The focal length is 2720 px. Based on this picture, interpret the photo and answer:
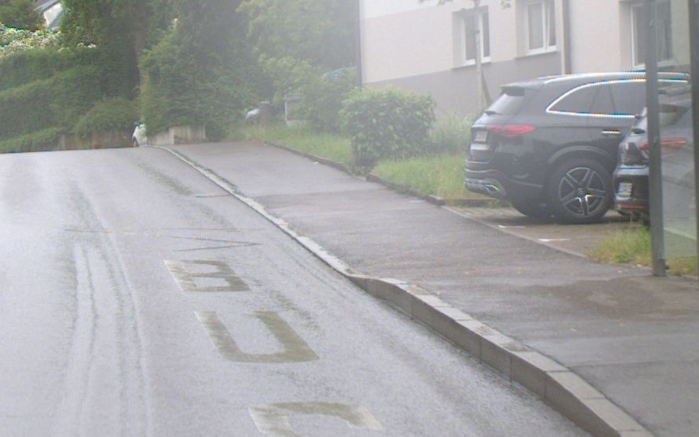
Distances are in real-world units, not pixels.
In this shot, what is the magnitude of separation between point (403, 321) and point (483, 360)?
2.47 m

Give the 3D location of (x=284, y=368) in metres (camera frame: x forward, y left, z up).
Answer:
(15.47, 0.37, -0.84)

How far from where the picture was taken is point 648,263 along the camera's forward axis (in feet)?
75.8

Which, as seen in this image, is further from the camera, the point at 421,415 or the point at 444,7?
the point at 444,7

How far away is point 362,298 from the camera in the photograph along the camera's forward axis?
21426 millimetres

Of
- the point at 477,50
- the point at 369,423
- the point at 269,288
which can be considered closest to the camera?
the point at 369,423

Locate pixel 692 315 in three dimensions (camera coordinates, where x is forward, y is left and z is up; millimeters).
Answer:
(17192, -2142, -601)

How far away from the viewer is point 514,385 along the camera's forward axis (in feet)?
49.8

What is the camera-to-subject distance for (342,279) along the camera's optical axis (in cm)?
2341

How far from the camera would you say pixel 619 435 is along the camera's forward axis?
41.0 ft

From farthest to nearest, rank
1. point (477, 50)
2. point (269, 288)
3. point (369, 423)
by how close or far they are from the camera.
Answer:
point (477, 50) > point (269, 288) > point (369, 423)

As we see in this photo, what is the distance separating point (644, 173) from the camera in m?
25.5

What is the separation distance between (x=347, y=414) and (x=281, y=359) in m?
2.79

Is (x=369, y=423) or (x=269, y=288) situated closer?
(x=369, y=423)

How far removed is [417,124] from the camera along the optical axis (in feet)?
141

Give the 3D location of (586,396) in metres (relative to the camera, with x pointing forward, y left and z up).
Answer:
(13.65, -1.18, -0.88)

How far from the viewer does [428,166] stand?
123 feet

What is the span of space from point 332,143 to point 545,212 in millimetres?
19602

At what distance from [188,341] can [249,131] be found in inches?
2201

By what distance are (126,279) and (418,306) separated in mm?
3379

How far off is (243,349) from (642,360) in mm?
3364

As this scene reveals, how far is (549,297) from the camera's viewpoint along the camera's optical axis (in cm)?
1902

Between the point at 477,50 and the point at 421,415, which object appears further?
the point at 477,50
